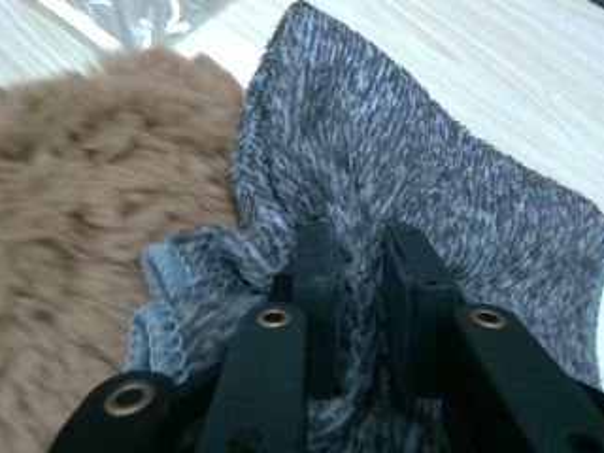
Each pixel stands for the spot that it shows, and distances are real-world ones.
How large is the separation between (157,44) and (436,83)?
0.180m

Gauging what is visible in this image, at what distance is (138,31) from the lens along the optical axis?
0.270m

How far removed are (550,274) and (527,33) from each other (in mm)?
213

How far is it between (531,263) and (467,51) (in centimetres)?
18.4

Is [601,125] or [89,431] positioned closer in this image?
[89,431]

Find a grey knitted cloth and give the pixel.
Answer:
(414, 180)

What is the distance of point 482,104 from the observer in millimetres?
249

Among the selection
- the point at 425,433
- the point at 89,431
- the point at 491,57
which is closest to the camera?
the point at 89,431

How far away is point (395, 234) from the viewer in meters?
0.096

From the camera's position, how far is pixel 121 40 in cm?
26.7

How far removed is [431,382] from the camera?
0.257ft

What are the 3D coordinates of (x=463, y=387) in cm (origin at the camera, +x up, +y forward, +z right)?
(-2.6, 6.5, 2.6)

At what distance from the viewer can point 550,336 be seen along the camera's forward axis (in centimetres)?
12.6

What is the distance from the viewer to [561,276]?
139 mm

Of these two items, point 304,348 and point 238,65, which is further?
point 238,65

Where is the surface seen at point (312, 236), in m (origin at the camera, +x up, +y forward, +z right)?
(-0.002, 0.096, 0.003)

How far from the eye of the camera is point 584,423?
0.047 metres

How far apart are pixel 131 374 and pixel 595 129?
286 mm
